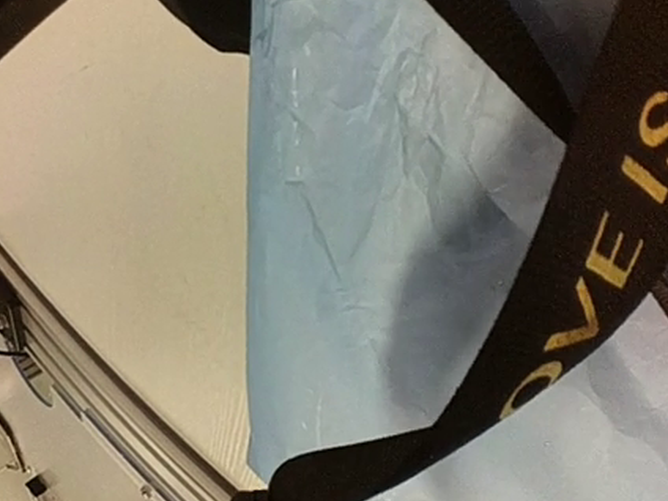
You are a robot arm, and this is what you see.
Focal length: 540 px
Farther one, the spot at pixel x=427, y=191 or the spot at pixel x=98, y=145? Answer in a sentence.
Of the spot at pixel x=427, y=191 and the spot at pixel x=98, y=145, the camera is farther from the spot at pixel x=98, y=145.

Farther one, the spot at pixel x=183, y=492 or the spot at pixel x=526, y=38? Answer in a sentence.
Of the spot at pixel x=183, y=492 and the spot at pixel x=526, y=38, the camera is farther from the spot at pixel x=183, y=492.

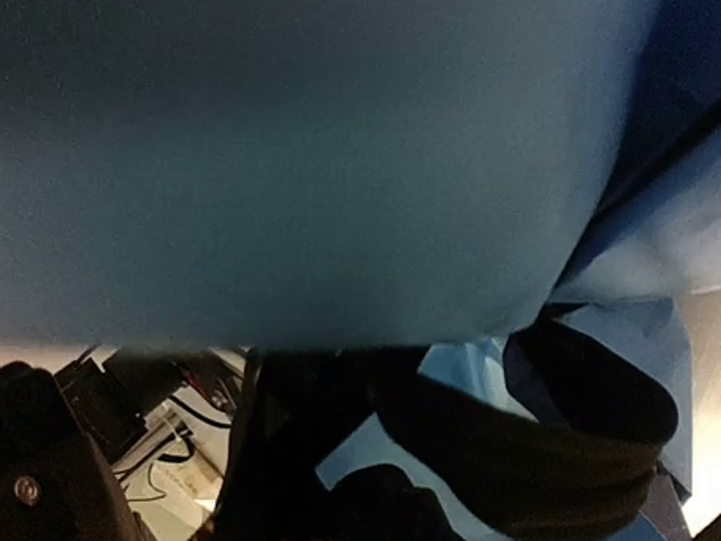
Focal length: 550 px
Farther one, the spot at pixel x=530, y=510 or the spot at pixel x=111, y=440? Answer in a sentence.
Of the spot at pixel x=530, y=510 and the spot at pixel x=111, y=440, the camera is farther from the spot at pixel x=111, y=440.

Farther one, the spot at pixel x=86, y=403 or the spot at pixel x=363, y=465? Answer in a sentence.
Of the spot at pixel x=86, y=403 and the spot at pixel x=363, y=465, the camera is farther from the spot at pixel x=86, y=403.

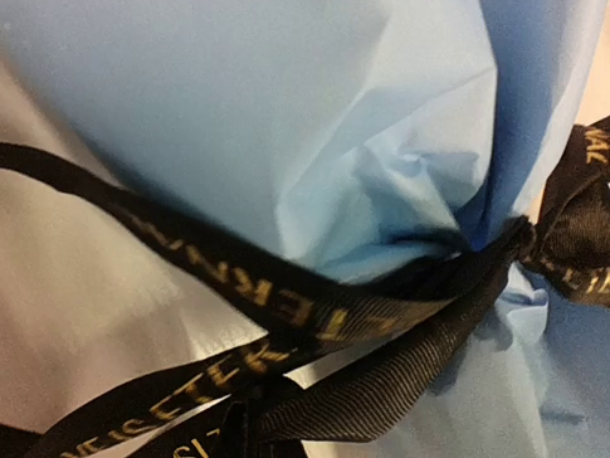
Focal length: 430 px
Farther one, the spot at pixel x=603, y=68 or the spot at pixel x=87, y=375? Answer in a sentence.
Of the spot at pixel x=603, y=68 and the spot at pixel x=87, y=375, the camera is farther from the spot at pixel x=603, y=68.

